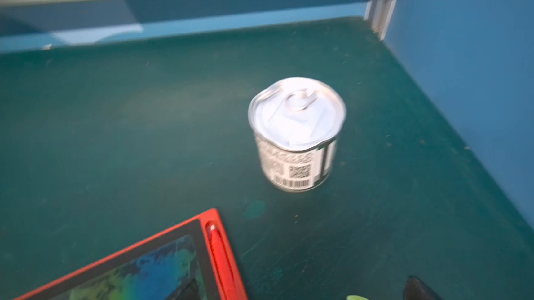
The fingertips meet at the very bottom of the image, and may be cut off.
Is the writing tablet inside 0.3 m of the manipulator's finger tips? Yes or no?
Yes.
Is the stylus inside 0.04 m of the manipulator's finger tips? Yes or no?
No.
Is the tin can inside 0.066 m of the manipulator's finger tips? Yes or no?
No.
